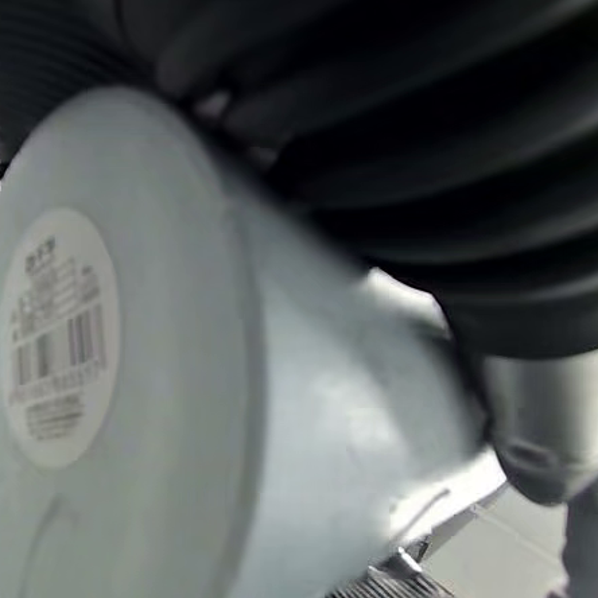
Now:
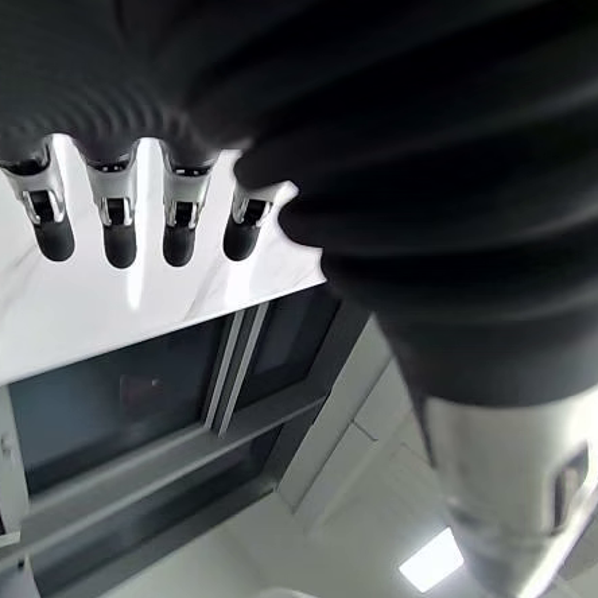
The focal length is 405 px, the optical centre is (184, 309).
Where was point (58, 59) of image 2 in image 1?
on the gripper
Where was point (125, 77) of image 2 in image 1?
on the gripper
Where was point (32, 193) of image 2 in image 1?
moved
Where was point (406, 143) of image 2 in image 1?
on the gripper
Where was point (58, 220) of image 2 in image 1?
moved
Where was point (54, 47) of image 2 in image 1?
on the gripper
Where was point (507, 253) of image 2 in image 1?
on the gripper
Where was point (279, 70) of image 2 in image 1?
on the gripper
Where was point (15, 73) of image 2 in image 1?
on the gripper
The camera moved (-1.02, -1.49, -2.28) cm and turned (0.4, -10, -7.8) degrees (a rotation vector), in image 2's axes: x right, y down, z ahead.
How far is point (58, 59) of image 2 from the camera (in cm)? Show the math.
Same point in image 1: it moves with the camera, so can't triangulate
Estimated depth ≈ 6.4 cm
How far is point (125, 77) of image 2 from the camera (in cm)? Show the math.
Same point in image 1: it moves with the camera, so can't triangulate
Estimated depth ≈ 6.7 cm
